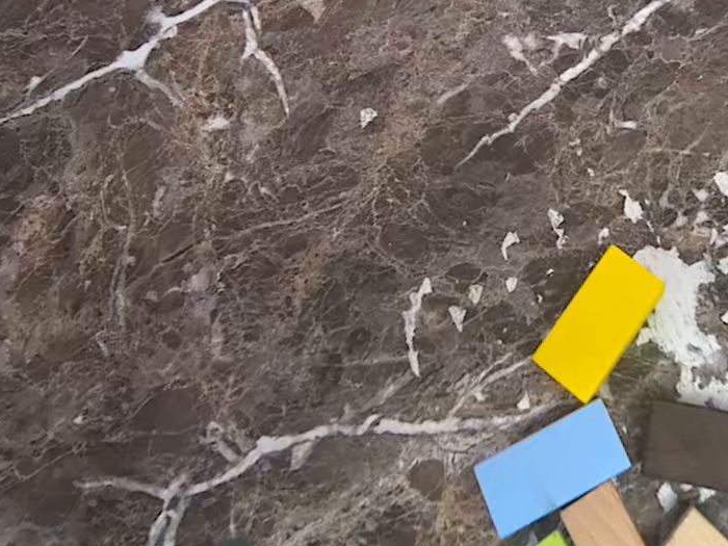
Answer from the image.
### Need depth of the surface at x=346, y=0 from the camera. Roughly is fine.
40 centimeters.

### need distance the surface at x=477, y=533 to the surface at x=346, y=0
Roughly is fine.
27 centimeters.

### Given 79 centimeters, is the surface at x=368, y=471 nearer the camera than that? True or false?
True.

